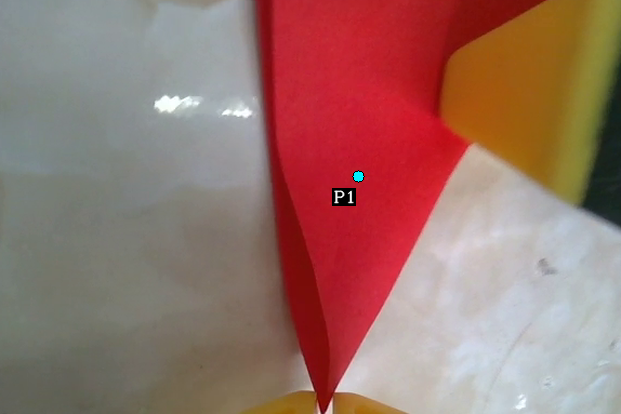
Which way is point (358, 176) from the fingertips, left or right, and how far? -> 0.006 metres right
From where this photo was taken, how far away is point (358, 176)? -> 0.088 metres
